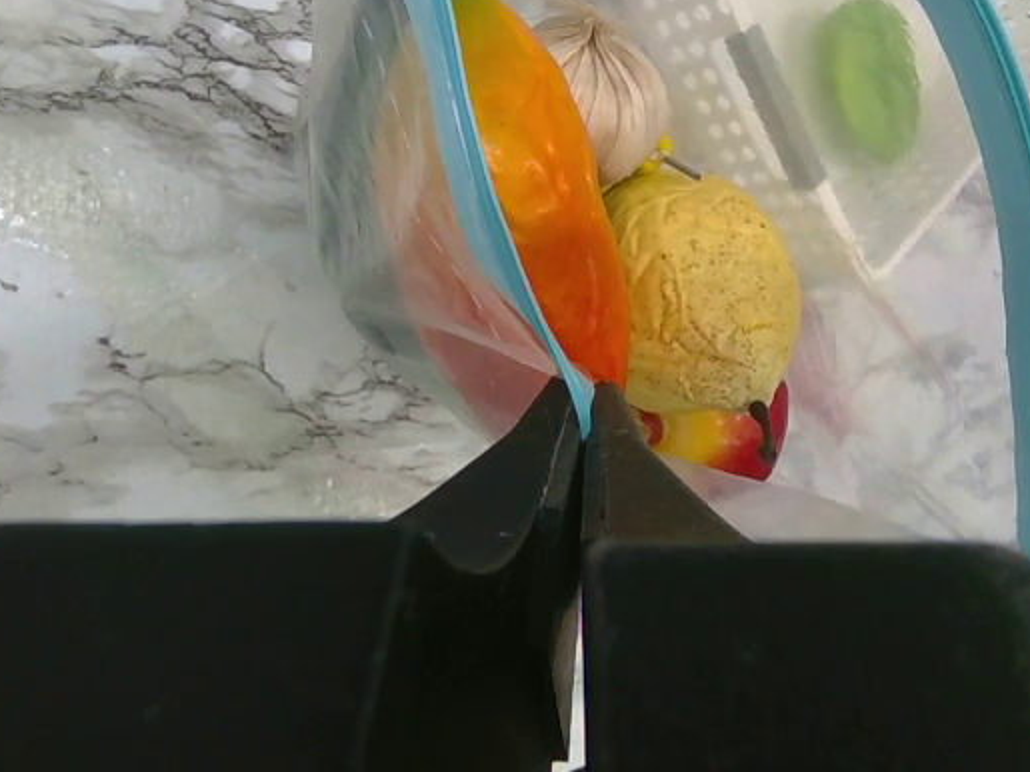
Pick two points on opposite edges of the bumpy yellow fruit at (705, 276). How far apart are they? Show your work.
True size ≈ 6.6 cm
Edge pixels: (694, 181), (722, 409)
Size in pixels = √((722 - 694)² + (409 - 181)²) = 230 px
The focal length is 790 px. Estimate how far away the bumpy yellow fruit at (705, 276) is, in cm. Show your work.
Distance from the camera = focal length × true size / size in pixels = 790 × 6.6 / 230 = 22.7 cm
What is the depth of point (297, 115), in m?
0.310
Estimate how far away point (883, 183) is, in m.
0.464
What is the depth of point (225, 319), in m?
0.298
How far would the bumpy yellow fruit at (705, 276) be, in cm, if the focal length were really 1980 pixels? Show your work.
Distance from the camera = focal length × true size / size in pixels = 1980 × 6.6 / 230 = 56.8 cm
